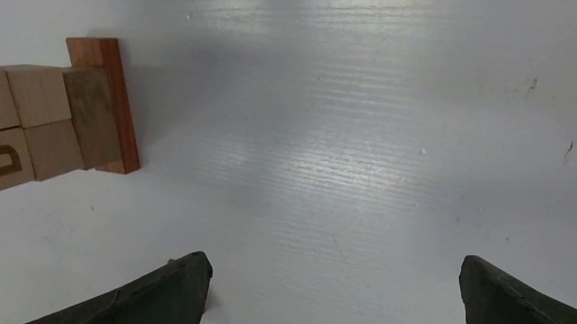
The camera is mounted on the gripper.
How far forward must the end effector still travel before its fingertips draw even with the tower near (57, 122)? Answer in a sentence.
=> The remaining forward travel before the fingers are even with the tower near (57, 122) is 4.7in.
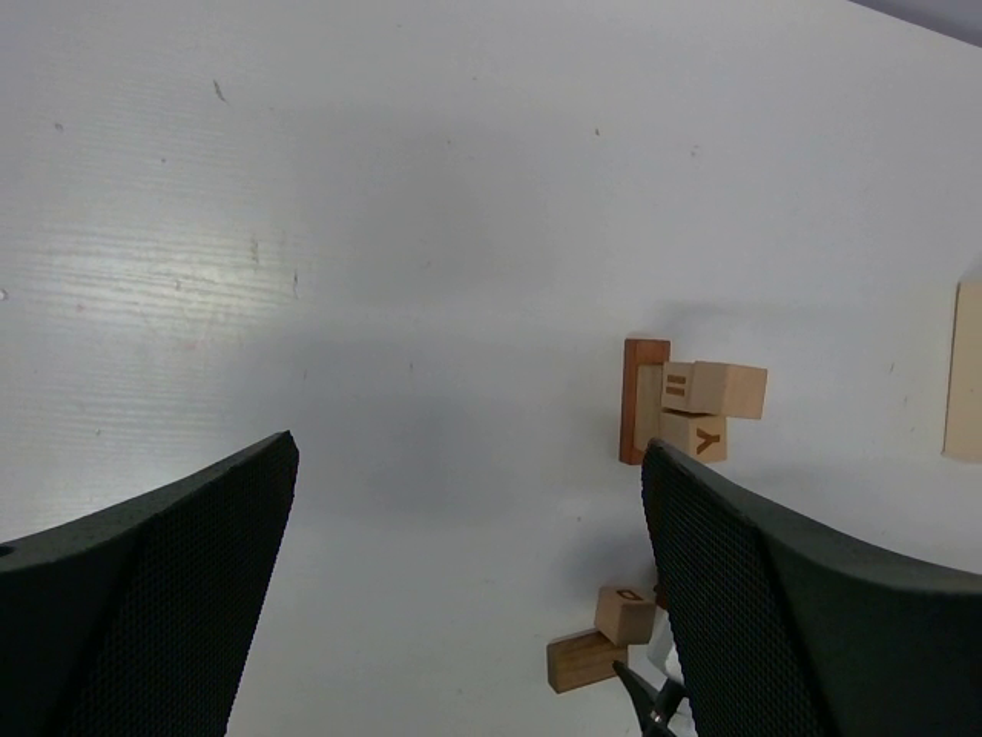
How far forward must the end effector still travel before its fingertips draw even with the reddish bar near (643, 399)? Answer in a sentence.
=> The remaining forward travel before the fingers are even with the reddish bar near (643, 399) is 6.6in.
